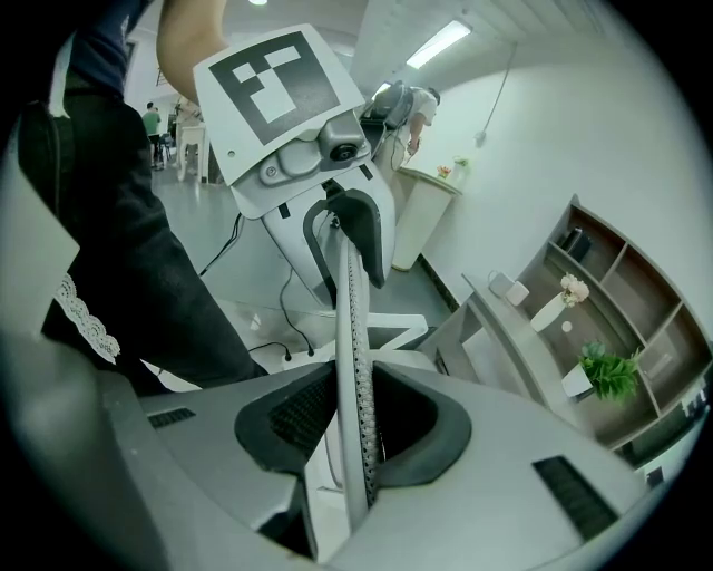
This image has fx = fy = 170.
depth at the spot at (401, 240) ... 51.4 inches
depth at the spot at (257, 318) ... 29.5 inches
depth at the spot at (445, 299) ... 49.5 inches
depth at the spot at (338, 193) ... 4.8 inches
